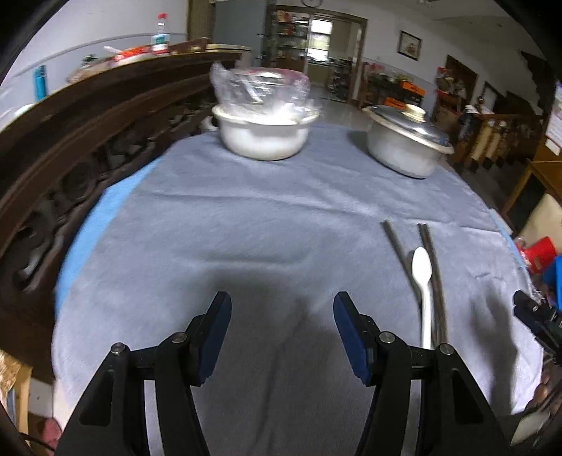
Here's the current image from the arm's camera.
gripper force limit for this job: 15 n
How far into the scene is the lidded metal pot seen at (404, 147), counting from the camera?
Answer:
13.2 inches
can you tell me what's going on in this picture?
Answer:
black gripper fingers reach over a grey surface with a white spoon, dark chopsticks, a white container with clear plastic in it and a pot with a lid, with a cluttered room behind.
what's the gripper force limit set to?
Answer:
15 n
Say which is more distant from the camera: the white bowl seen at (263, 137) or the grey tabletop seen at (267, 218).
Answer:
The white bowl
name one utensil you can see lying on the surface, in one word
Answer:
spoon
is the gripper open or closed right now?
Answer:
it's open
